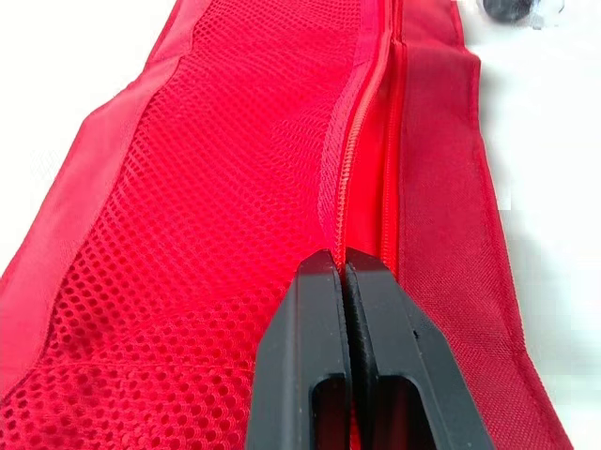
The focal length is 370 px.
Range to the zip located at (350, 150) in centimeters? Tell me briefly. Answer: Roughly 11.1cm.
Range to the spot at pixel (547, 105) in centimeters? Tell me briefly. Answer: Roughly 16.0cm.
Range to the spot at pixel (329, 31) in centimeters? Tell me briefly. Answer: Roughly 16.6cm.
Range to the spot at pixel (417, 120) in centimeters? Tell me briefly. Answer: Roughly 14.8cm.
